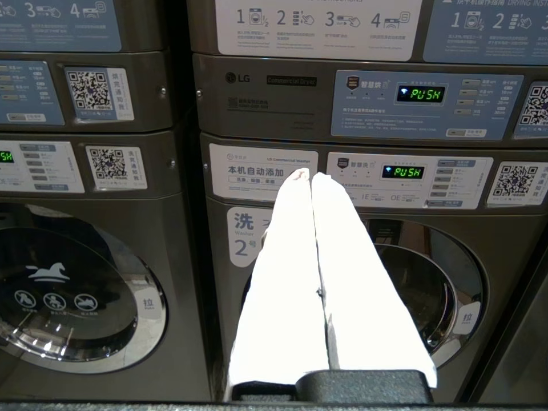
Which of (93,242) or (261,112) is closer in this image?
(261,112)

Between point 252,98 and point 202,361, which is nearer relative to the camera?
point 252,98

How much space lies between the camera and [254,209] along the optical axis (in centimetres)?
71.8

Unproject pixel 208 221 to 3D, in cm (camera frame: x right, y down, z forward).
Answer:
(-13.6, 3.4, 78.1)

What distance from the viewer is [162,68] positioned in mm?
625

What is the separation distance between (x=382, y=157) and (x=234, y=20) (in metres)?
0.319

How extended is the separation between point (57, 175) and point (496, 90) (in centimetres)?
76.9

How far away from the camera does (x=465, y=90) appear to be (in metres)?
0.569

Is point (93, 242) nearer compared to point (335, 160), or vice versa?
point (335, 160)

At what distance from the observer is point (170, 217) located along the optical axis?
2.530 feet

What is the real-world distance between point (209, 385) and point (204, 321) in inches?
10.11

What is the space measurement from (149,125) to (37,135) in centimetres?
19.8

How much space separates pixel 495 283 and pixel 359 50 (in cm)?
57.9

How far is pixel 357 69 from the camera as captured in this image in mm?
563

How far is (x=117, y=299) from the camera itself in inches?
35.27

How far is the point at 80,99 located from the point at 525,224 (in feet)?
2.746

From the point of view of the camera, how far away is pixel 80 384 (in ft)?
3.477

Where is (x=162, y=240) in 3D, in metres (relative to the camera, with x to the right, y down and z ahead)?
(-0.238, 0.075, 0.797)

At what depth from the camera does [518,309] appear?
860mm

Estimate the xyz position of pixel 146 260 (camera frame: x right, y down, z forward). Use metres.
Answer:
(-0.282, 0.122, 0.825)

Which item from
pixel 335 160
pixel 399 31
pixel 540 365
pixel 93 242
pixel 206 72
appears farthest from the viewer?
pixel 540 365

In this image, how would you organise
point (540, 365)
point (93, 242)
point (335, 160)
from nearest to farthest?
1. point (335, 160)
2. point (93, 242)
3. point (540, 365)

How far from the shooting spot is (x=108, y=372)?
102.3 centimetres
